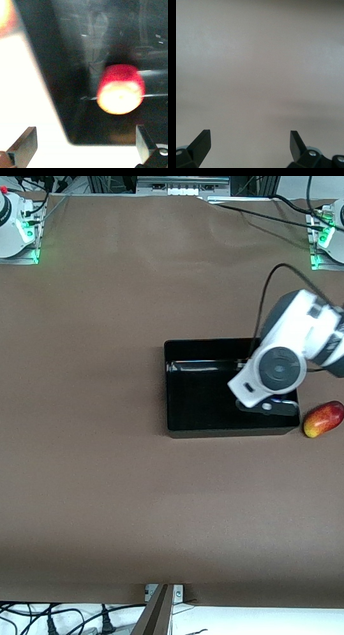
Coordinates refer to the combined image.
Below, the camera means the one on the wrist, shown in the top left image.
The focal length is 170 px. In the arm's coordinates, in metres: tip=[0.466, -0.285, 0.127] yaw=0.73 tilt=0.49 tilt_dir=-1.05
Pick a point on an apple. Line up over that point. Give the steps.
Apple: at (121, 88)
Spot straight below the gripper: (101, 58)
Offset right in the image ≈ 0.034 m
Offset up in the image ≈ -0.014 m
Image right, in the arm's axes = (cos(yaw), sin(yaw)) = (cos(0.73), sin(0.73)) = (0.745, 0.667)
Image up, in the arm's axes = (-sin(yaw), cos(yaw)) = (-0.667, 0.745)
Move = offset right * image right + offset up * image up = 0.034 * (0.745, 0.667) + (-0.014) * (-0.667, 0.745) = (0.035, 0.012) m
New position = tip + move = (0.466, -0.285) + (0.035, 0.012) = (0.501, -0.273) m
Length of the move = sqrt(0.035^2 + 0.012^2) = 0.037 m
Lined up already (within 0.02 m)? 0.037 >= 0.02, so no
